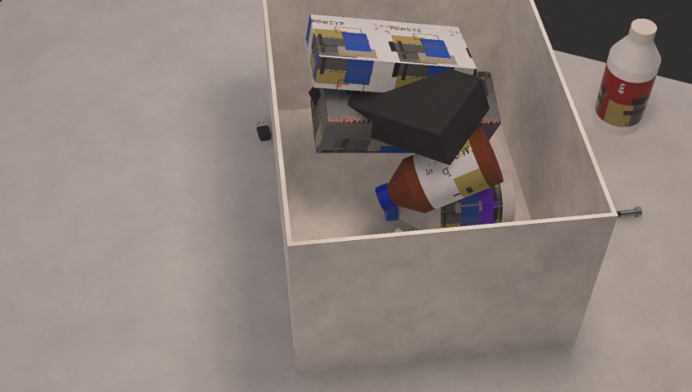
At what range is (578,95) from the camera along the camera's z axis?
1306mm

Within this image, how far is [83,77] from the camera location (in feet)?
4.355

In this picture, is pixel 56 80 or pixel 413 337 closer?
pixel 413 337

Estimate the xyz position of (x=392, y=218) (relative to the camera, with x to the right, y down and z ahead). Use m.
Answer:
(0.053, 0.026, 1.121)

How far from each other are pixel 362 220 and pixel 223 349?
9.21 inches

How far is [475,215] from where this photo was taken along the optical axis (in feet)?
3.636

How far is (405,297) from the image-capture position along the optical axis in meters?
0.942

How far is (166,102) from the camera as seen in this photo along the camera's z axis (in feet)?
4.250

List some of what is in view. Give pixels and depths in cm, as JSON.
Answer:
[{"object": "bottle", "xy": [627, 80], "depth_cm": 118.9}]

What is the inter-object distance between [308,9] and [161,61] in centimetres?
28.3

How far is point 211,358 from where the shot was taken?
1.038 metres

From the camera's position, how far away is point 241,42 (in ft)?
4.515

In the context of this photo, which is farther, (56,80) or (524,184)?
(56,80)

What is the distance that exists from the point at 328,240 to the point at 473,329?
222 mm

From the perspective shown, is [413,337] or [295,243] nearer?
[295,243]

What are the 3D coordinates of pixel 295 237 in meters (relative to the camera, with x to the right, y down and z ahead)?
(-0.059, 0.048, 1.143)

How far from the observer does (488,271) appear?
92.5 cm

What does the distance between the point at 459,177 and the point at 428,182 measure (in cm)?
3.2
